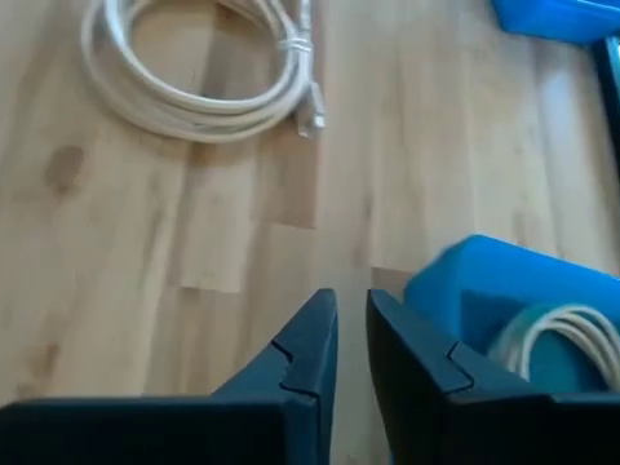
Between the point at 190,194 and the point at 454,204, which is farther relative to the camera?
the point at 454,204

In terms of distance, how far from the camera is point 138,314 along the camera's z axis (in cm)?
23.1

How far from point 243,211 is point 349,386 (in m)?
0.129

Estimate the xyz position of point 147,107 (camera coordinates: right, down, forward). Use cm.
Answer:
(-10.0, -7.7, 26.0)

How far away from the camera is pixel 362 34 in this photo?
35.6 cm

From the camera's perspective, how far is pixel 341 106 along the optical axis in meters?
0.325

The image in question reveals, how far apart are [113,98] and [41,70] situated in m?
0.044

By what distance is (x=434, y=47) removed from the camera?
384 mm

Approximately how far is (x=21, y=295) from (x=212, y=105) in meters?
0.145

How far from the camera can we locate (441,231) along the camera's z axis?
321 millimetres

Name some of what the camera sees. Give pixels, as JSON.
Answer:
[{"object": "white cable coil", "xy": [574, 339]}]

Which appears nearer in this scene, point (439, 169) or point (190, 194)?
point (190, 194)

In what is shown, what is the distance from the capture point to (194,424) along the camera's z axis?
0.034 meters

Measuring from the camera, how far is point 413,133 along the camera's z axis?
0.343 meters

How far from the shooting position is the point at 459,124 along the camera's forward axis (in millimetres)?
363

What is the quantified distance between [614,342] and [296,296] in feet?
0.818

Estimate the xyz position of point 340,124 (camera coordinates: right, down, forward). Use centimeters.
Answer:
(2.3, -8.2, 31.9)

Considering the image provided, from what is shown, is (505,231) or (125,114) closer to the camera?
(125,114)
